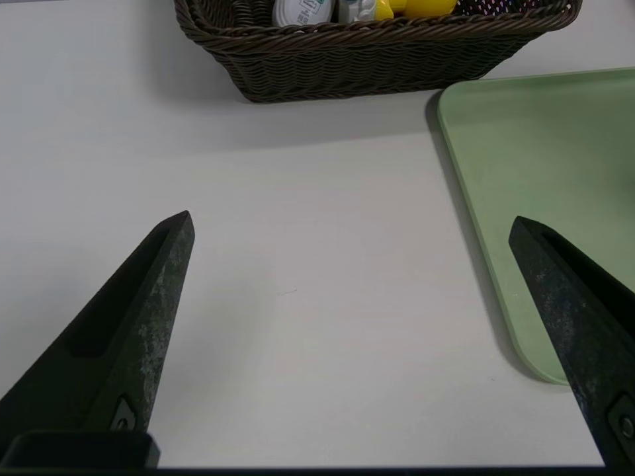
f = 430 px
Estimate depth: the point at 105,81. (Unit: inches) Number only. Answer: 15.5
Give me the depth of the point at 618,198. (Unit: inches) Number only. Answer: 14.0
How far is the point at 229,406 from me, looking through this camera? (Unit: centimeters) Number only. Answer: 27.7
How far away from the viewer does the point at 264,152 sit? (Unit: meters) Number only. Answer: 0.364
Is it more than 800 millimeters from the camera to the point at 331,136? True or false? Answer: false
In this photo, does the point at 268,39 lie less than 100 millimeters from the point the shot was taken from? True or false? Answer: false
